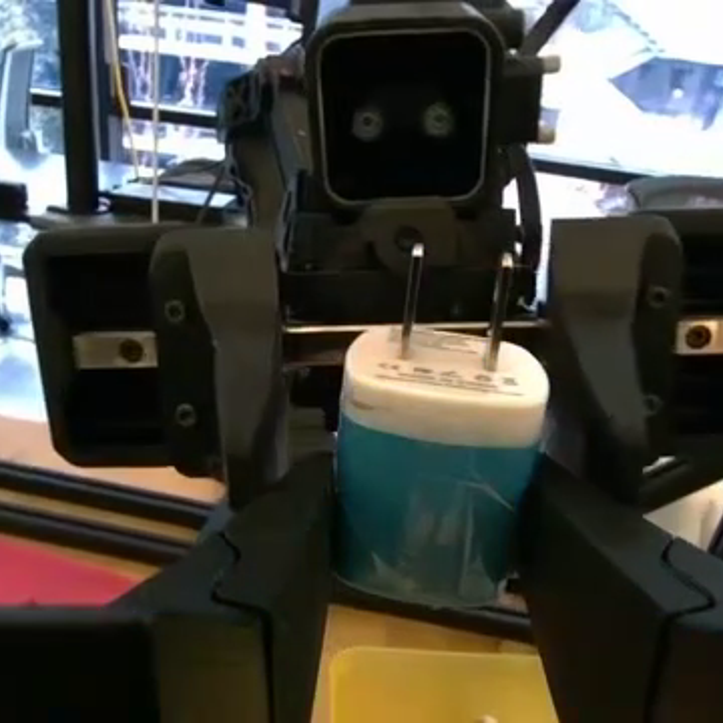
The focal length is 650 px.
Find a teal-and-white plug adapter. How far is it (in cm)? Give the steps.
Position in the image: (444, 472)
Endpoints: (403, 598), (458, 333)
Size in pixels = sqrt((458 - 403)^2 + (598 - 333)^2) = 271 px
Physical size ≈ 4.0 cm
Distance from the camera = focal length * physical size / size in pixels = 650 * 4.0 / 271 = 9.6 cm
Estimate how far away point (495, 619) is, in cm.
53.8
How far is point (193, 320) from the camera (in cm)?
14.8
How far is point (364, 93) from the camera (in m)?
0.165
